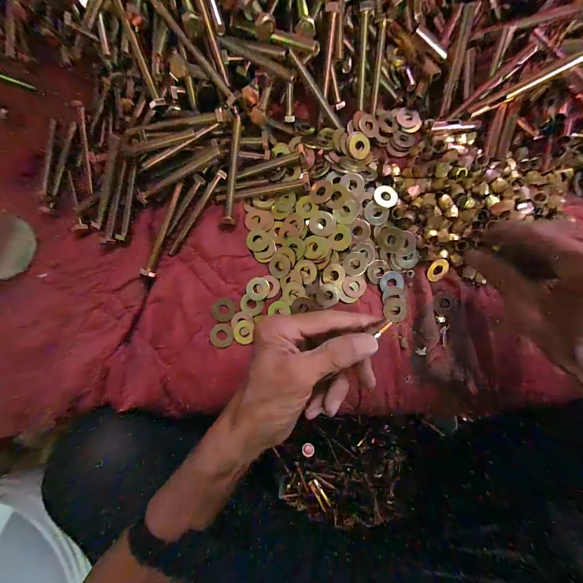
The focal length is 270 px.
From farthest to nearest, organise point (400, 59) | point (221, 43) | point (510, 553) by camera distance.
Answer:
point (510, 553), point (400, 59), point (221, 43)

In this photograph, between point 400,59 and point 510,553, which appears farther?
point 510,553

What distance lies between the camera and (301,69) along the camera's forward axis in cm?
25.1

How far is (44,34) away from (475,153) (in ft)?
1.589

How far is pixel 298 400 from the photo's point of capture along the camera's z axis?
19.4 cm

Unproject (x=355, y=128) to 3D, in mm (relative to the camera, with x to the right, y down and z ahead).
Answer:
(67, -171, 282)

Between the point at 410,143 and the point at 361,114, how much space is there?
62 millimetres

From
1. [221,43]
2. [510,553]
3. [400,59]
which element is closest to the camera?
[221,43]

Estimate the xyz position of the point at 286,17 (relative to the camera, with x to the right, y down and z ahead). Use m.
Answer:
(-0.005, -0.257, 0.253)

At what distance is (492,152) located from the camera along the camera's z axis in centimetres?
26.7

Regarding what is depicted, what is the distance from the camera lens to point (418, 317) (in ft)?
0.898

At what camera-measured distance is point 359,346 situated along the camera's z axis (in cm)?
20.2

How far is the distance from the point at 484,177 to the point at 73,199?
1.413 ft

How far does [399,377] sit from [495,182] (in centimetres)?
20.9

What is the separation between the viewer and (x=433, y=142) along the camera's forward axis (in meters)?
0.270

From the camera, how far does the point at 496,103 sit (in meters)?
0.256

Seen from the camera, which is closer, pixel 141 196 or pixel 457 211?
pixel 457 211

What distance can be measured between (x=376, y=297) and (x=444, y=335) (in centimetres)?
7.6

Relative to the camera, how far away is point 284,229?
0.285 meters

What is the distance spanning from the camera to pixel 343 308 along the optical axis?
279 mm

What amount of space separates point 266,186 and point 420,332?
0.223 m

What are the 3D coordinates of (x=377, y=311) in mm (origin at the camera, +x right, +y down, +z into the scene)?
(89, 20, 278)
